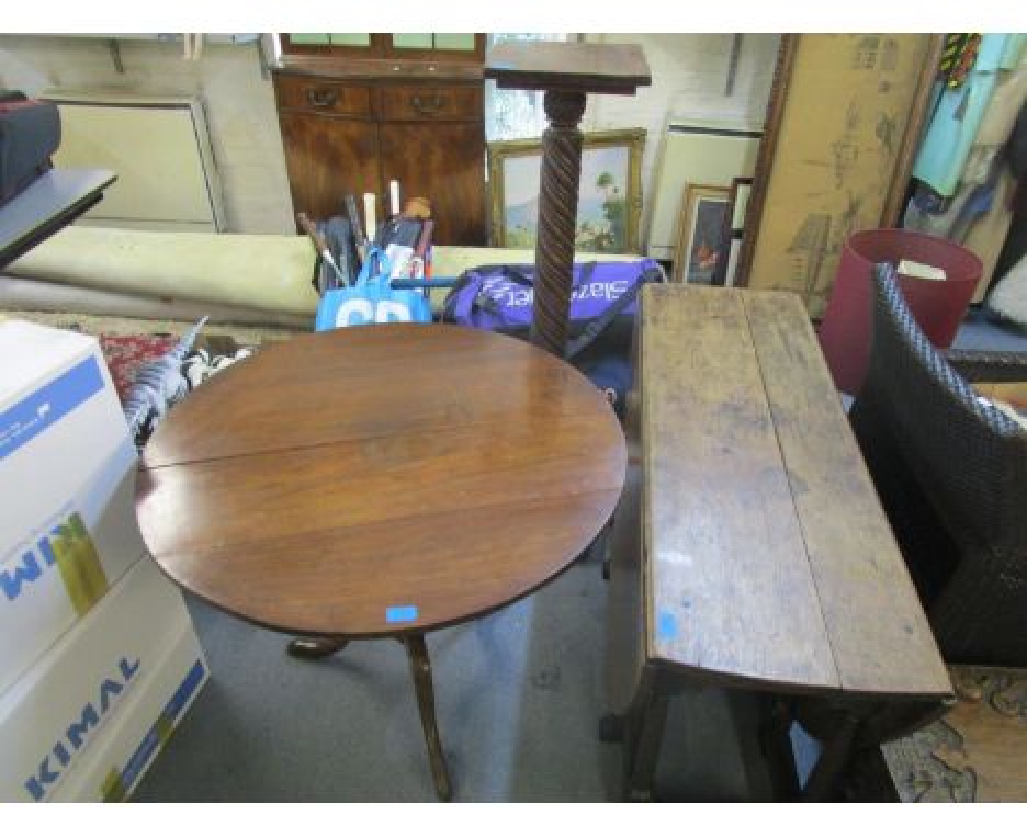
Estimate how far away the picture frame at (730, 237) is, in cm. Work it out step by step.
Edges: (743, 176), (722, 285)
True size ≈ 40.2 cm
Size in the image = √((743 - 722)² + (285 - 176)²) = 111 px
Focal length ≈ 700 px
Distance = focal length · true size / size in the image = 700 · 40.2 / 111 = 253.5 cm
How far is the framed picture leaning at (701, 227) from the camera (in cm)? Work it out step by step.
Edges: (710, 185), (696, 283)
True size ≈ 38.6 cm
Size in the image = √((710 - 696)² + (283 - 185)²) = 99 px
Distance = focal length · true size / size in the image = 700 · 38.6 / 99 = 272.9 cm
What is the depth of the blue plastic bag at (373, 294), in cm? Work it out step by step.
Edges: (315, 310), (432, 310)
True size ≈ 30.1 cm
Size in the image = 432 - 315 = 117 px
Distance = focal length · true size / size in the image = 700 · 30.1 / 117 = 180.1 cm
